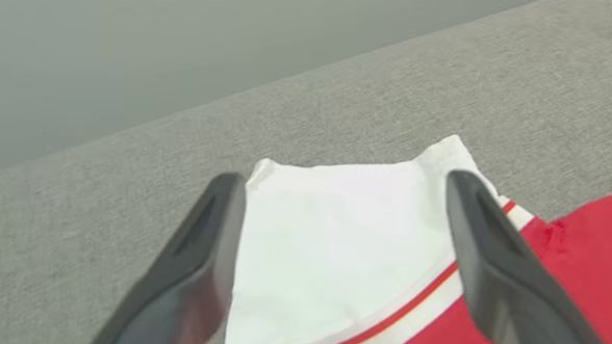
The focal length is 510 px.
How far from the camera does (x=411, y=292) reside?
227 millimetres

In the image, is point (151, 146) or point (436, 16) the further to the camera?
point (436, 16)

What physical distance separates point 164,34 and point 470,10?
38.4 cm

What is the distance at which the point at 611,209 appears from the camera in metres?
0.250

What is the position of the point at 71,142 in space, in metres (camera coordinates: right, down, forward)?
(-0.270, -0.034, 0.591)

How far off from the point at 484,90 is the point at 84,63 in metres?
0.401

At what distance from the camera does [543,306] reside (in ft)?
0.237

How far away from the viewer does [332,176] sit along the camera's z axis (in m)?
0.284

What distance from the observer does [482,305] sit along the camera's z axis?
0.083 m

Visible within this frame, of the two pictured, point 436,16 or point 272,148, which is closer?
point 272,148

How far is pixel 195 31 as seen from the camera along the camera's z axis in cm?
54.0

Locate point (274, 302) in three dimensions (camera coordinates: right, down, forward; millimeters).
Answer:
(-14, 58, 231)

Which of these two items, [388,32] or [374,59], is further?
[388,32]

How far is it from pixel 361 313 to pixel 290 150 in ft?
0.381

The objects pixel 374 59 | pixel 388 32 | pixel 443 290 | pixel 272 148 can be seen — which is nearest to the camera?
pixel 443 290

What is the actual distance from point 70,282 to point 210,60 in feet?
1.190

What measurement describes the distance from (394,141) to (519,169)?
7.1cm

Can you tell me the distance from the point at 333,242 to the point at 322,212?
0.020m

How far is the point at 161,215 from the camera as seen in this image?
0.919ft

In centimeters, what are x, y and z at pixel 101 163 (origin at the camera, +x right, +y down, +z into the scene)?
(-12.7, -0.6, 32.1)

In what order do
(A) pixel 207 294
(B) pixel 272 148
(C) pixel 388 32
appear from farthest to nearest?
(C) pixel 388 32 > (B) pixel 272 148 > (A) pixel 207 294

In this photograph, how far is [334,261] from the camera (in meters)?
0.245

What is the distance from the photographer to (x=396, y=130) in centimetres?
30.8
